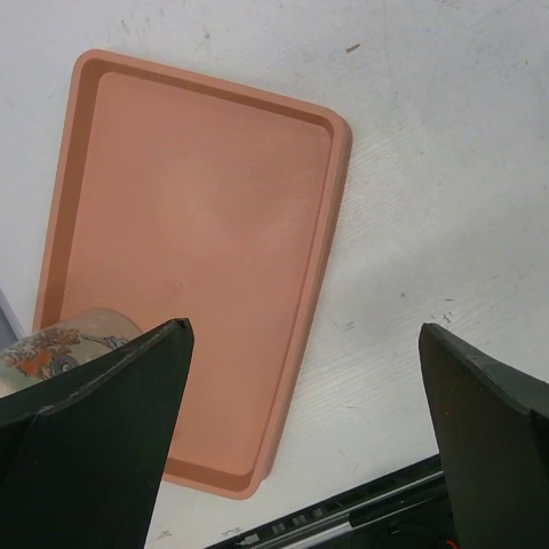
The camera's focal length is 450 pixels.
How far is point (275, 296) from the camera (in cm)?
38.1
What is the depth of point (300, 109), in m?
0.34
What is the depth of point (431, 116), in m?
0.36
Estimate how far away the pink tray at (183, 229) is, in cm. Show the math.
Physical size ≈ 23.6 cm
Edges: (45, 245), (314, 310)
Apparent size = √((314 − 45)² + (310 − 245)²) = 277 px
Distance from the camera = focal length × physical size / apparent size = 450 × 23.6 / 277 = 38.3 cm
